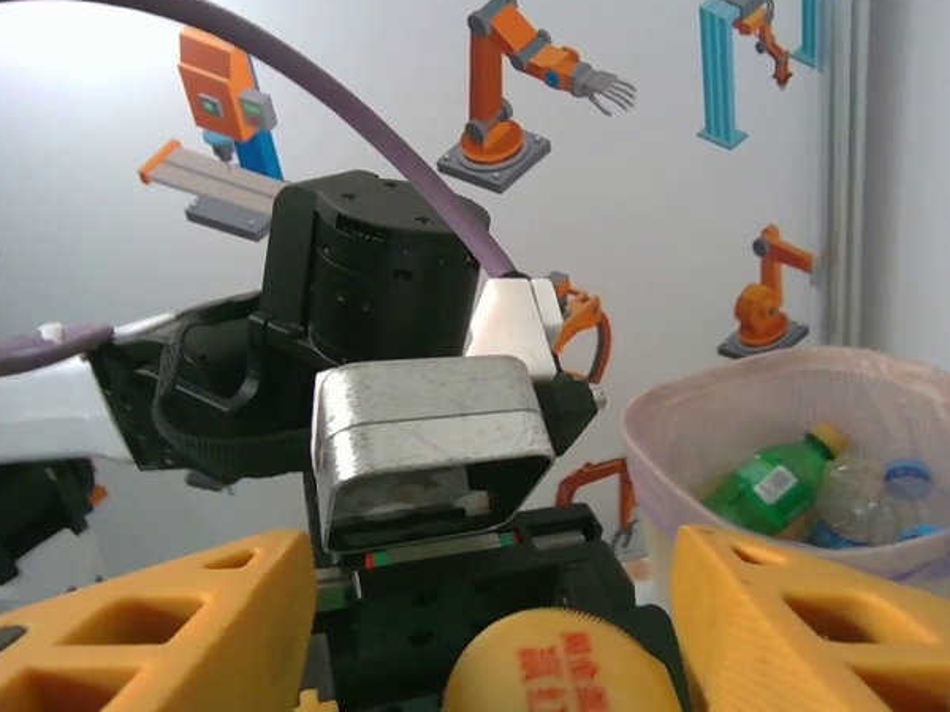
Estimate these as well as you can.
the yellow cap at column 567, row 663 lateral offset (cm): right by 1.0
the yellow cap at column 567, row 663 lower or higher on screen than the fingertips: lower
